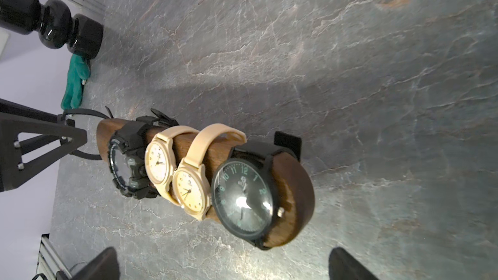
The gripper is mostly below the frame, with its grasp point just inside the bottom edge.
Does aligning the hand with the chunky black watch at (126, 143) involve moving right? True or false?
false
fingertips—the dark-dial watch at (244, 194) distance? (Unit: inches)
About 1.3in.
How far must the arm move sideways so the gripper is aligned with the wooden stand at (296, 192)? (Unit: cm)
About 3.5cm to the right, I think.
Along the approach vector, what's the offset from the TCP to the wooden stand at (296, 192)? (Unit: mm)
20mm ahead.
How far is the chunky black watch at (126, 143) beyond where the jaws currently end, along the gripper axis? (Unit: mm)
92mm from the fingertips.
